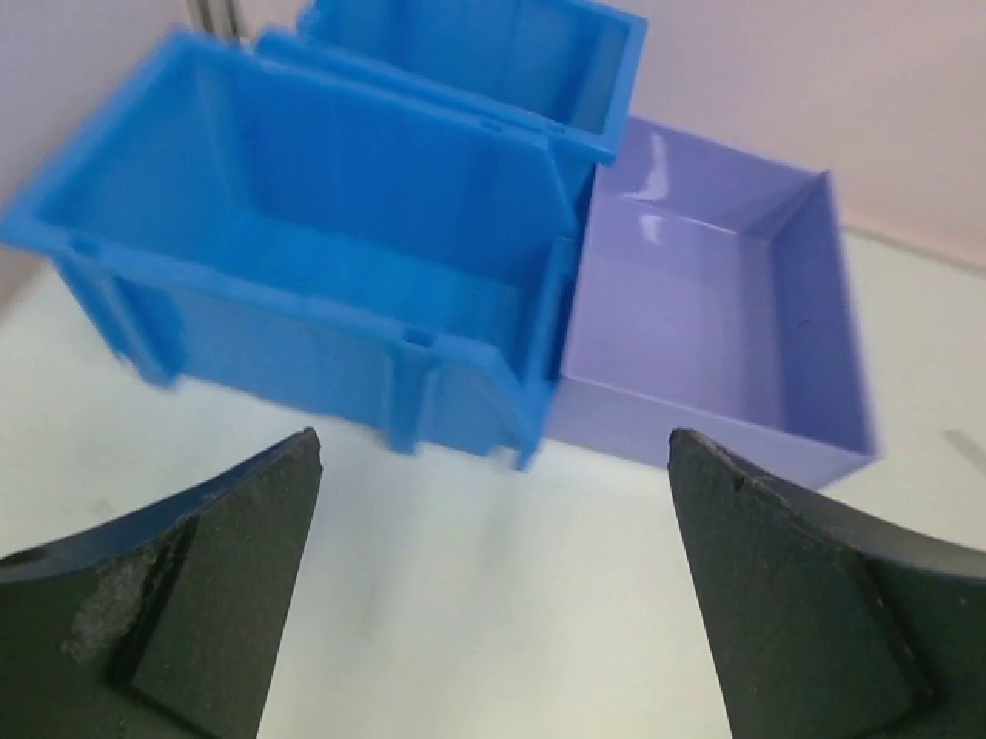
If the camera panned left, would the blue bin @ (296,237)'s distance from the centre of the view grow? no
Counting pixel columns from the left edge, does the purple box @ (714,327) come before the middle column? no
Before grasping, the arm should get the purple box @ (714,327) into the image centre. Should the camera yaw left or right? right
